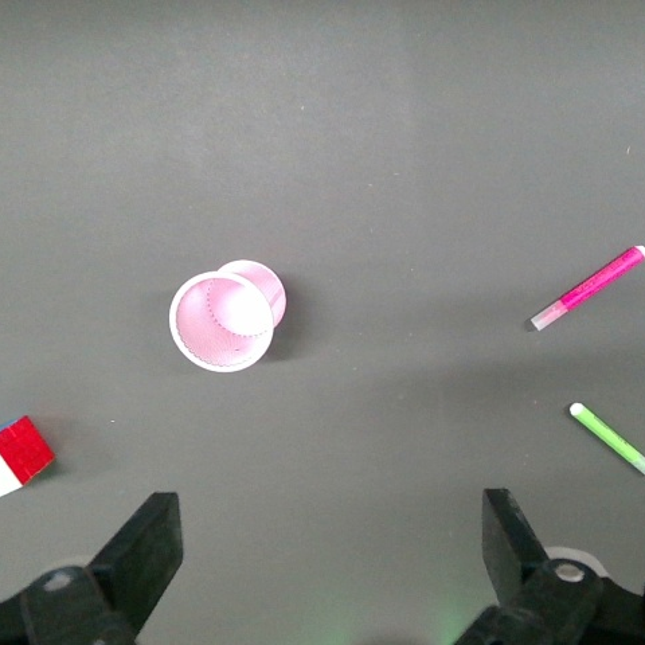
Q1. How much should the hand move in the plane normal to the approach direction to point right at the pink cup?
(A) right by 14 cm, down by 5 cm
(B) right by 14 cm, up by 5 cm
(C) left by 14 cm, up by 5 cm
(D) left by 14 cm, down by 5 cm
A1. C

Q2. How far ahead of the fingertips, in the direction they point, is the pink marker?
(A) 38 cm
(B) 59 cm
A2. A

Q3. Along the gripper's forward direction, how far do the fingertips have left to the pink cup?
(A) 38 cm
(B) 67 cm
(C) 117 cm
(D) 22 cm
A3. A

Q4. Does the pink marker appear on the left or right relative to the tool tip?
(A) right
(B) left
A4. A

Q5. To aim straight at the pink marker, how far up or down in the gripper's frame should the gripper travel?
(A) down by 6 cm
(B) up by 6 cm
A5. B

